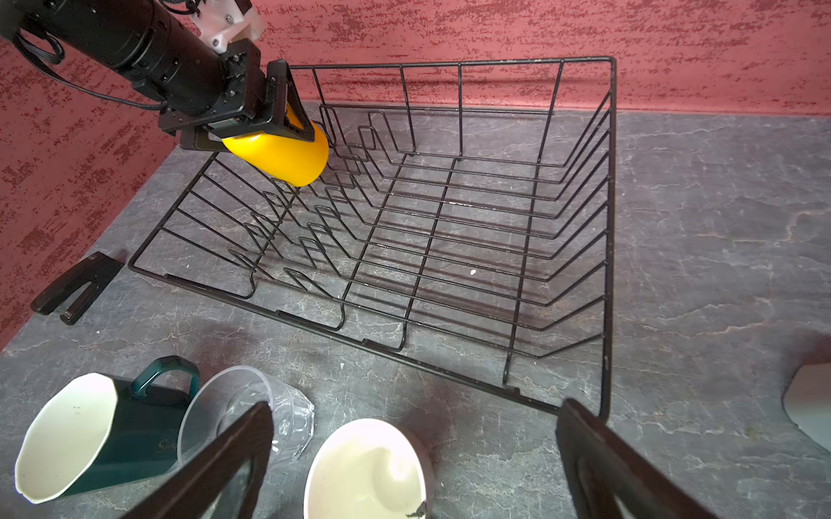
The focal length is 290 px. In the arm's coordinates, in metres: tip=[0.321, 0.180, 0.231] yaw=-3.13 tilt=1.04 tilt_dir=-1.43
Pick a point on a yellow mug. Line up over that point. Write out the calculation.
Yellow mug: at (280, 155)
Where the gripper would land: (461, 441)
Error right in the image ≈ -0.172 m
Error up in the image ≈ 0.254 m
Image right, in the arm's axes = (cos(yaw), sin(yaw)) = (cos(-3.13), sin(-3.13)) = (-1.000, -0.012)
Image up, in the arm's axes = (-sin(yaw), cos(yaw)) = (0.012, -1.000)
Move = error right * image right + error up * image up = -0.172 * (-1.000, -0.012) + 0.254 * (0.012, -1.000) = (0.175, -0.252) m
Goal = tip + move = (0.321, 0.180) + (0.175, -0.252) = (0.496, -0.072) m
Distance to move = sqrt(0.175^2 + (-0.252)^2) = 0.307 m
Already lined up (within 0.02 m)? 0.307 >= 0.02, so no
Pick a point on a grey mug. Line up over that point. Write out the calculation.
Grey mug: at (364, 467)
Where the gripper would land: (461, 441)
Error right in the image ≈ -0.087 m
Error up in the image ≈ -0.020 m
Image right, in the arm's axes = (cos(yaw), sin(yaw)) = (cos(-3.13), sin(-3.13)) = (-1.000, -0.012)
Image up, in the arm's axes = (-sin(yaw), cos(yaw)) = (0.012, -1.000)
Move = error right * image right + error up * image up = -0.087 * (-1.000, -0.012) + (-0.020) * (0.012, -1.000) = (0.087, 0.021) m
Goal = tip + move = (0.321, 0.180) + (0.087, 0.021) = (0.408, 0.201) m
Distance to move = sqrt(0.087^2 + 0.021^2) = 0.089 m
Already lined up (within 0.02 m)? 0.089 >= 0.02, so no
